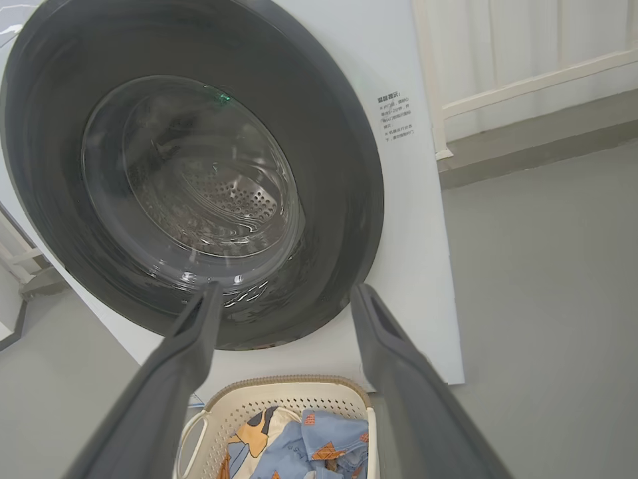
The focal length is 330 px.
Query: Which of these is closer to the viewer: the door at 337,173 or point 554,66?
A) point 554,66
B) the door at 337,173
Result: B
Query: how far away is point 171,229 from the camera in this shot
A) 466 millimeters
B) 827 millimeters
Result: A
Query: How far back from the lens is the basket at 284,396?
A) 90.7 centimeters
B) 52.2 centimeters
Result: B
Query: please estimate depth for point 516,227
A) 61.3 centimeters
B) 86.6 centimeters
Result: B
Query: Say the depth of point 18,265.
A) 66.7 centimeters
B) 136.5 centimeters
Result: B
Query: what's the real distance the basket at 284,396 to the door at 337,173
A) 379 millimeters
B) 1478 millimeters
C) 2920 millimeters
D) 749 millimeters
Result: A
